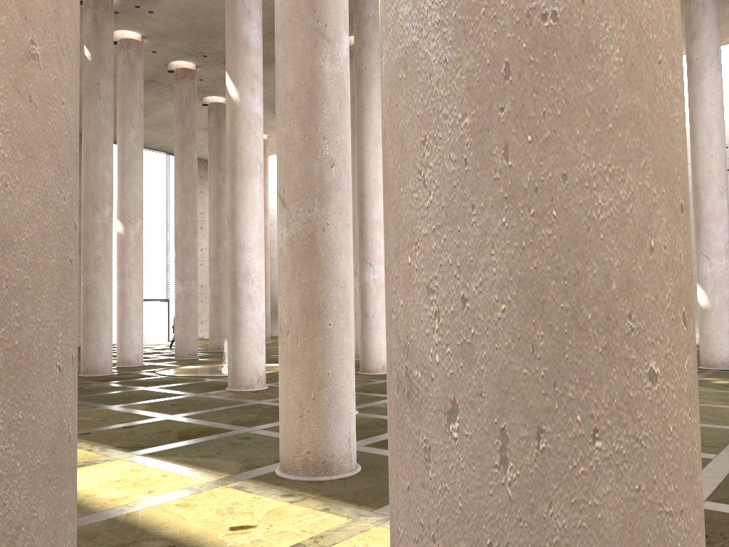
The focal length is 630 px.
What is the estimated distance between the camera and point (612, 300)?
134 centimetres

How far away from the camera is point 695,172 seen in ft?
52.5

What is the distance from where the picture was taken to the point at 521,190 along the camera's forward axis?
53.8 inches

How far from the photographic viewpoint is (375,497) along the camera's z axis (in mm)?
5569

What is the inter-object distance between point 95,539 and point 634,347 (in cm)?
456

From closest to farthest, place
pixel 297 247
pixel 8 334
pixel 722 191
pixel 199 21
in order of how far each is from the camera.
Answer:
pixel 8 334
pixel 297 247
pixel 722 191
pixel 199 21

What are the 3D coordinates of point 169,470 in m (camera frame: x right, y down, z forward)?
(-2.05, 2.07, 6.65)

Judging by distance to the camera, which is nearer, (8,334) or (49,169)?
(8,334)

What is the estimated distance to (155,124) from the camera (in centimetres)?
2985

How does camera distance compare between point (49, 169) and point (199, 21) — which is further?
point (199, 21)

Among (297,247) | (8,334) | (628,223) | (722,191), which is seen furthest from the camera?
(722,191)

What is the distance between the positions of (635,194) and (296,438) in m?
5.35

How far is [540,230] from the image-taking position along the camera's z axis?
135 centimetres

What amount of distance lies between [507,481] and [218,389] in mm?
12696

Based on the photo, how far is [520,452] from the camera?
52.9 inches

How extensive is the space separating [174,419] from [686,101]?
22607 millimetres

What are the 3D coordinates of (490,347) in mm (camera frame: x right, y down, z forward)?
(274, 162, 1378)

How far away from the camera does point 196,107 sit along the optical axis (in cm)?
2268

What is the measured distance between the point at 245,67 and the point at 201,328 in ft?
81.8

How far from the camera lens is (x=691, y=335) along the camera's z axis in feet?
4.86

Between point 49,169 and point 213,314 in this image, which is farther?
point 213,314

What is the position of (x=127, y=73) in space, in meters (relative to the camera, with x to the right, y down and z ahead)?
(-7.47, -6.28, 19.86)

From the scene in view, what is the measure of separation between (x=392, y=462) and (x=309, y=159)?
16.5 ft
